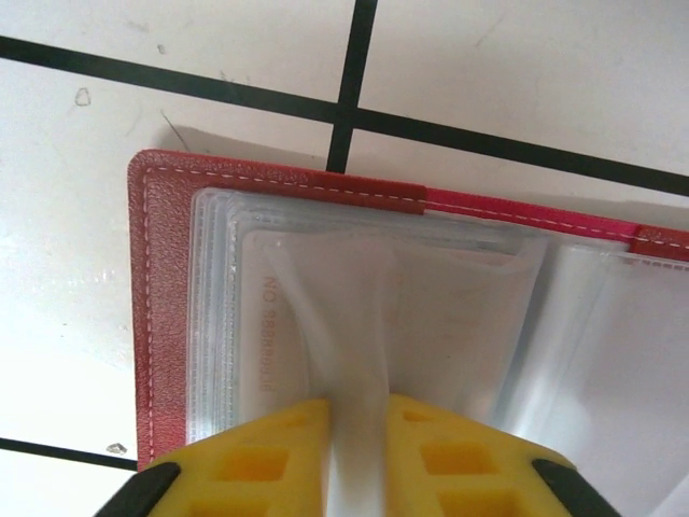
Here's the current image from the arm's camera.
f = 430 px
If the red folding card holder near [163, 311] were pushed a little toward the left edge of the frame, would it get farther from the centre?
yes

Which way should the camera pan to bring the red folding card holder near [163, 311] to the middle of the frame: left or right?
left

